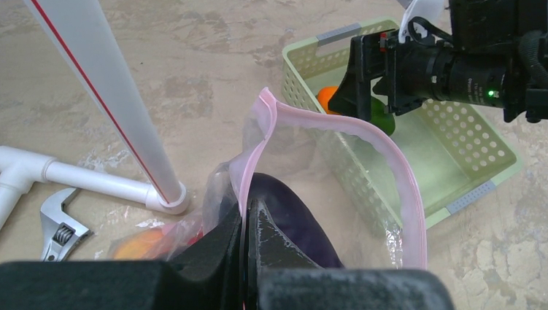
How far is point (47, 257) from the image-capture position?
1.139 feet

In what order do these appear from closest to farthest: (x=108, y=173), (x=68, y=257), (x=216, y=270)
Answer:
(x=216, y=270), (x=68, y=257), (x=108, y=173)

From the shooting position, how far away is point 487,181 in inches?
15.06

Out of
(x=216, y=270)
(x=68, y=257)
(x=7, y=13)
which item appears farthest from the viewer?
(x=7, y=13)

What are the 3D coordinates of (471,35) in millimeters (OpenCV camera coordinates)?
(170, -103, 269)

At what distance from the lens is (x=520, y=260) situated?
0.437 meters

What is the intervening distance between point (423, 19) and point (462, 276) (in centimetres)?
32.9

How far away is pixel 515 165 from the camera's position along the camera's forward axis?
1.317 feet

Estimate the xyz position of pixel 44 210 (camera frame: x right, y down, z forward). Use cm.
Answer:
(-27.2, 6.6, 36.2)

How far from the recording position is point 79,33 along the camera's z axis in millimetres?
126

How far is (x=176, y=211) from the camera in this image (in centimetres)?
37.8

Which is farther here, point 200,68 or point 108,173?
point 200,68

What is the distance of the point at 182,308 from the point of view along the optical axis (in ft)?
0.128

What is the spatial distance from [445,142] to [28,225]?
0.586m

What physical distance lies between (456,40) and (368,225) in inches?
9.79

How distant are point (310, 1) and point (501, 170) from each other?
0.440 metres

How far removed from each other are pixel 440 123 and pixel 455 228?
16.0cm

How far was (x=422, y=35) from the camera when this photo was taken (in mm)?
354

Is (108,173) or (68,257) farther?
(108,173)

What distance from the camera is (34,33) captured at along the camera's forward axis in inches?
19.23

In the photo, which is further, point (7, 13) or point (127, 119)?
point (7, 13)

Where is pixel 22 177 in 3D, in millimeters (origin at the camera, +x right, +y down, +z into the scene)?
(-300, 27, 364)

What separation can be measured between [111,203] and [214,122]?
6.91 inches
